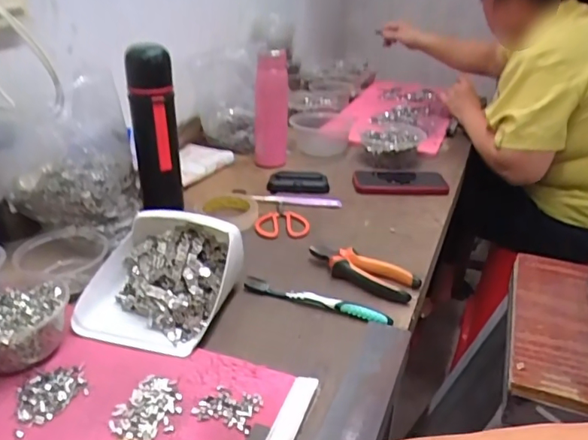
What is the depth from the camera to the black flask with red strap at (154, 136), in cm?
77.1
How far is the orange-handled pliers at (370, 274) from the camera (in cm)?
67.2
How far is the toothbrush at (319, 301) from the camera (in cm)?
62.3
